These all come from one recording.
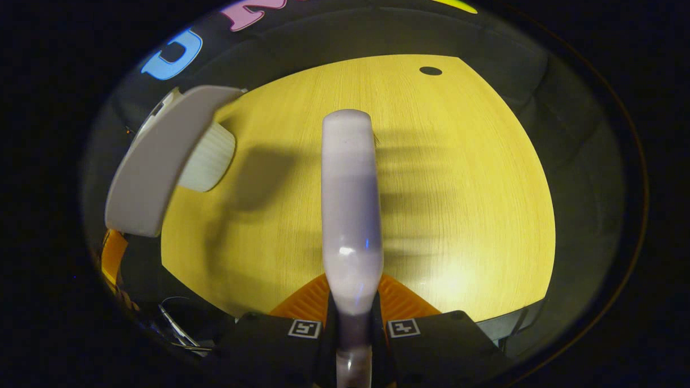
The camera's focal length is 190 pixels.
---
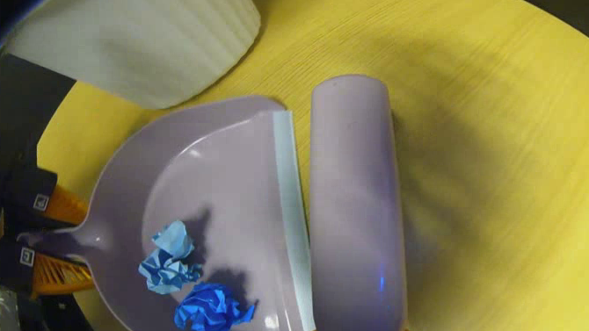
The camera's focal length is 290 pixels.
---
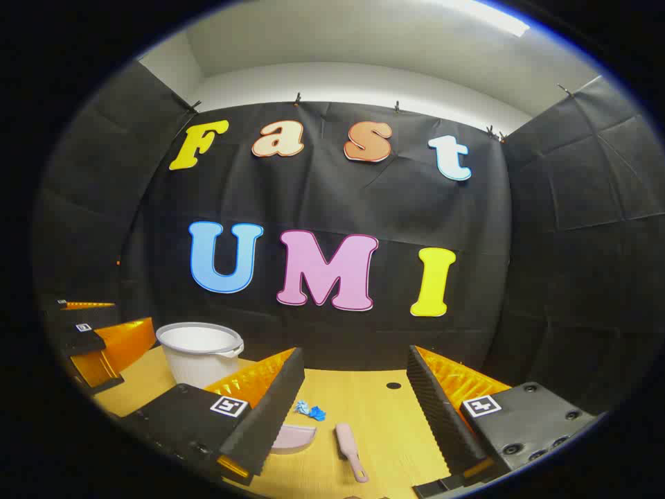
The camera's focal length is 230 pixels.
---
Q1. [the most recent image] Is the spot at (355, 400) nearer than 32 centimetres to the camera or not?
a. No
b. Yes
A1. a. No

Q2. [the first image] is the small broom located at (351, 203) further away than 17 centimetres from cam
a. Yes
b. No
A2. b. No

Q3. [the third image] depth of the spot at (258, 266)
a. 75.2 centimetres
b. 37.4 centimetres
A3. a. 75.2 centimetres

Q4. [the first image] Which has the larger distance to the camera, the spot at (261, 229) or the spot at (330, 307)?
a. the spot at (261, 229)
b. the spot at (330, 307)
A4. a. the spot at (261, 229)

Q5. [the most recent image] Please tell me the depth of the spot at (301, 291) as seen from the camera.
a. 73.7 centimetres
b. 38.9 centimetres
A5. a. 73.7 centimetres

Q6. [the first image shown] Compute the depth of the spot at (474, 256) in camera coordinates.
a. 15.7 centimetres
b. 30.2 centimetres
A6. a. 15.7 centimetres

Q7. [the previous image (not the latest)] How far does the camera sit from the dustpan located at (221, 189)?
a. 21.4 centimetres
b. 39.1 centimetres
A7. a. 21.4 centimetres

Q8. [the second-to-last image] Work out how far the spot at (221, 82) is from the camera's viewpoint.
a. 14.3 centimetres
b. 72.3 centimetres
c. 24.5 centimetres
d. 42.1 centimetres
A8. c. 24.5 centimetres

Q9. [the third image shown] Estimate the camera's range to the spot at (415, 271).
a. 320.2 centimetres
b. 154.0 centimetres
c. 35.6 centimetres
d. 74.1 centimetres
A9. d. 74.1 centimetres

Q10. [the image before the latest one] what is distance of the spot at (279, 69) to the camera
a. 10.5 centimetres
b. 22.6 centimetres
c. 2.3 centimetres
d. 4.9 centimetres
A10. b. 22.6 centimetres

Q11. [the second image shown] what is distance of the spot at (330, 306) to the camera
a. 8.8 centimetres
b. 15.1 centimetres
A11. a. 8.8 centimetres

